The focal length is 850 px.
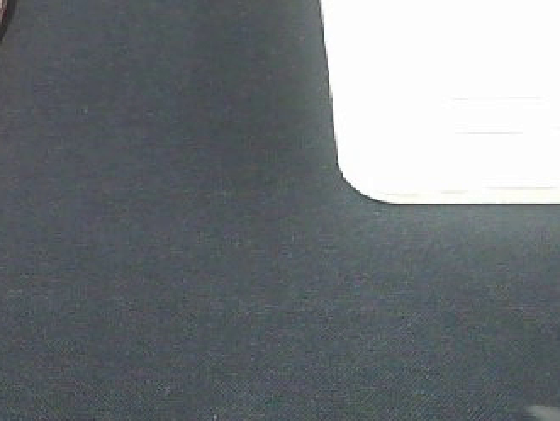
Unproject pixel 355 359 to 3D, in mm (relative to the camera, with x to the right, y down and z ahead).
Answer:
(36, 72, 407)

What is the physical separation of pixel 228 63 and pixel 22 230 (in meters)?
0.18

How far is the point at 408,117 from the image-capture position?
41.9cm

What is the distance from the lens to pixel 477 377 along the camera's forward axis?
40.3 centimetres

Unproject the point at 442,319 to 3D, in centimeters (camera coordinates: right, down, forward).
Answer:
(8.1, 5.5, 42.4)

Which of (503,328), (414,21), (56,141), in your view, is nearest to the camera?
(414,21)

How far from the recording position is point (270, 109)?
1.720ft

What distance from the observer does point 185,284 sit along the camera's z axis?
17.04 inches

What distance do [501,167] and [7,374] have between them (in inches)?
10.51

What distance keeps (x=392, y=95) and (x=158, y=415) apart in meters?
0.19

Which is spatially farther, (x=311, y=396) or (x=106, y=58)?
(x=106, y=58)

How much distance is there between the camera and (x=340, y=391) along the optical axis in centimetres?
39.5

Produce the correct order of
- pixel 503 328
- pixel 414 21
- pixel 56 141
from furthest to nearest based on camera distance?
pixel 56 141
pixel 503 328
pixel 414 21

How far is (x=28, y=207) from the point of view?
0.46 m

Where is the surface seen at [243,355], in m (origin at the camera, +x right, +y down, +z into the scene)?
(-0.018, 0.070, 0.405)

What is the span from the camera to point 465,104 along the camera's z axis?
0.41 metres

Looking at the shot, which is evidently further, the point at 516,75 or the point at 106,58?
the point at 106,58

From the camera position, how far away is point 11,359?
39.8 centimetres

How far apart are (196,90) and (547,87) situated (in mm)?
221

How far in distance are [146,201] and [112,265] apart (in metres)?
0.05

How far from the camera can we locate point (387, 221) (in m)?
0.47

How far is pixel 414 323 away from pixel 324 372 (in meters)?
0.05

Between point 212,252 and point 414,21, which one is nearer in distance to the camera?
point 414,21
